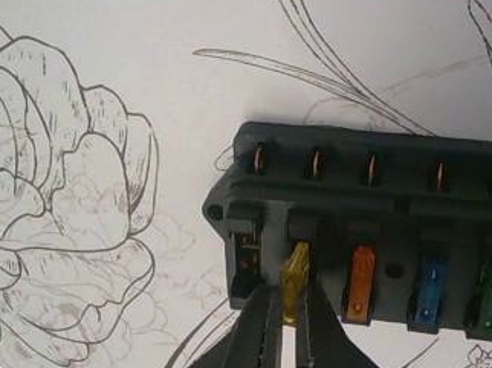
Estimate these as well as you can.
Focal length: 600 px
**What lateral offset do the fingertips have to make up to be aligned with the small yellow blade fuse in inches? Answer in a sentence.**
To line the gripper up with the small yellow blade fuse, it needs to move 0.2 inches to the right.

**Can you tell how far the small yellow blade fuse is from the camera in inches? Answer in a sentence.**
The camera's distance to the small yellow blade fuse comes out to 5.6 inches.

